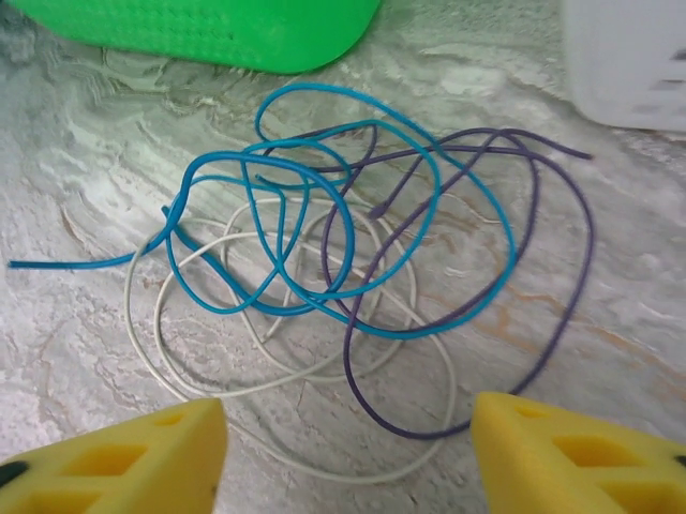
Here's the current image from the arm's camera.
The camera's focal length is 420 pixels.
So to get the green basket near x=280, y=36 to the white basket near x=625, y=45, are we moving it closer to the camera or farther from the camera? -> Closer
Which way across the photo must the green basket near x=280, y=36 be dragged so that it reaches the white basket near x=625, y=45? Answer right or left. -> Right
